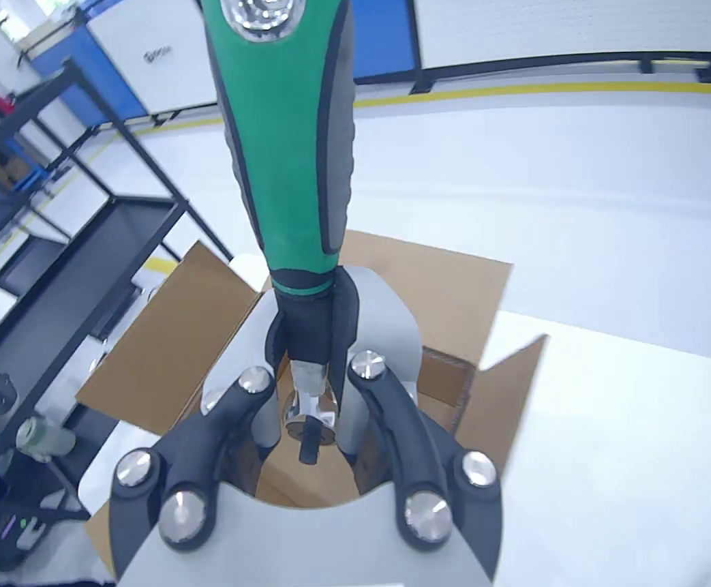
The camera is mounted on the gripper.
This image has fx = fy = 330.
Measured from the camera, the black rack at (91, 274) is 73.8 cm away.
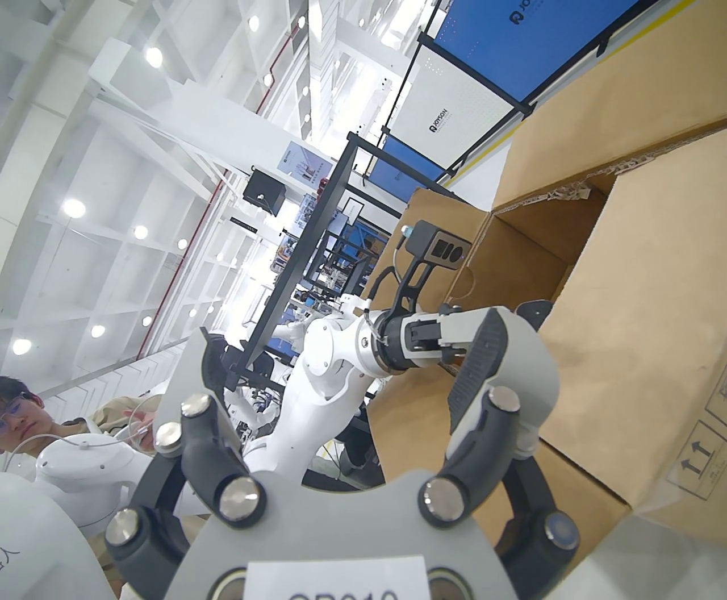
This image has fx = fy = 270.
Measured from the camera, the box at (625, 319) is 16.0 cm away.
